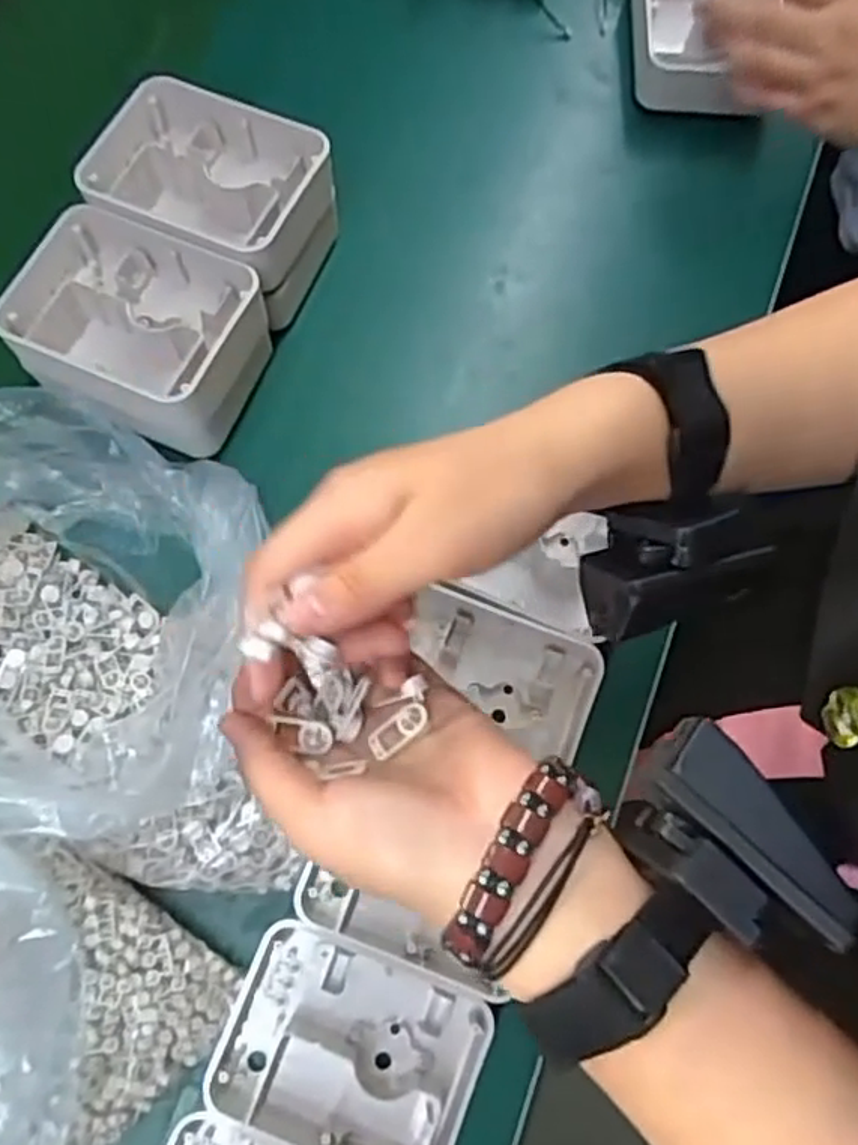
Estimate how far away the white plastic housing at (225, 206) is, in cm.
56.0
